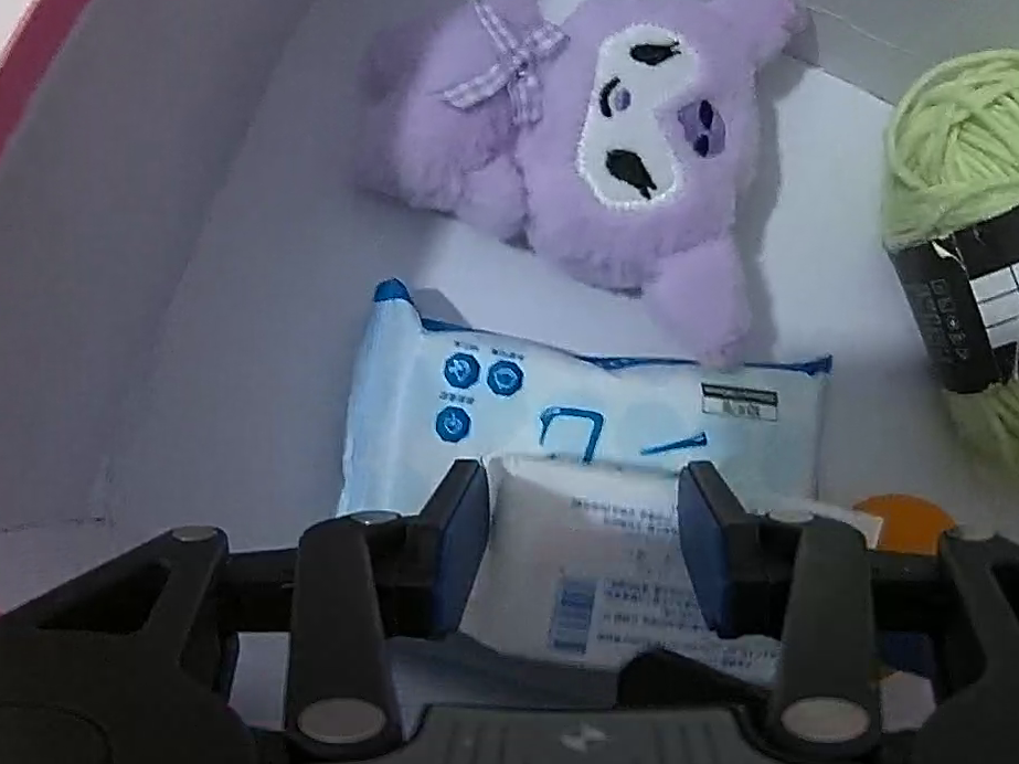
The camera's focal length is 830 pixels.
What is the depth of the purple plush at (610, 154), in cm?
20.4
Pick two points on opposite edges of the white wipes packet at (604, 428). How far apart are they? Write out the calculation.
Real size ≈ 11.6 cm
Opposite edges: (351, 394), (816, 457)
Size in pixels = √((816 − 351)² + (457 − 394)²) = 469 px
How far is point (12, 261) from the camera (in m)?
0.11
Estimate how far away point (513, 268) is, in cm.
21.5
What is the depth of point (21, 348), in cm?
12.3
